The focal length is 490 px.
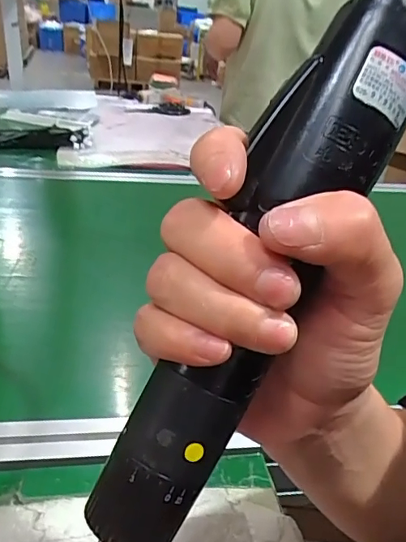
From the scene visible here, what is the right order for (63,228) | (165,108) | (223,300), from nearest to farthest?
(223,300) < (63,228) < (165,108)

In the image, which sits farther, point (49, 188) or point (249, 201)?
point (49, 188)

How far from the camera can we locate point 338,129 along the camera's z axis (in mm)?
151

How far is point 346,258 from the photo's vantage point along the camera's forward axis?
0.461 ft

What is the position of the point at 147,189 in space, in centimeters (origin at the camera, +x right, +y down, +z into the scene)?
(-10.3, -15.0, 92.7)

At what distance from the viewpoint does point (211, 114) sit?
1440 millimetres

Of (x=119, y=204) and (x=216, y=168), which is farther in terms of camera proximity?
(x=119, y=204)

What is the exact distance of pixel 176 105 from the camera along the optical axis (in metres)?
1.485

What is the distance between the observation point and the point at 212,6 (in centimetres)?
140.7

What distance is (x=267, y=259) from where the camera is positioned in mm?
142

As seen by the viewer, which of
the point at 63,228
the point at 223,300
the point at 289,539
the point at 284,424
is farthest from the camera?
the point at 63,228

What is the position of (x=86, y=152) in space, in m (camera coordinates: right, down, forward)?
(-0.239, -0.239, 1.022)

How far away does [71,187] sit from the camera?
34.84 inches

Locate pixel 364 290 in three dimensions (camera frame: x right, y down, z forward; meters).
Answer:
(0.050, 0.006, 0.151)

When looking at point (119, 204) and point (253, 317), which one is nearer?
point (253, 317)

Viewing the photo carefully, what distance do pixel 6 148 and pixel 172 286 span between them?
3.210 ft

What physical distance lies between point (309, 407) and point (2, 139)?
101.7 centimetres

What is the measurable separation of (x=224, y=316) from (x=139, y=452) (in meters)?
0.054

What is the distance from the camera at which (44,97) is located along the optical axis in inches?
56.05

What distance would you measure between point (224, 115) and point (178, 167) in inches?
21.72

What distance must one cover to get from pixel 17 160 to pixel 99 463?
0.780m

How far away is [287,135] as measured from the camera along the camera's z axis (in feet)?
0.514

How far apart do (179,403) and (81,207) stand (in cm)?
70.3
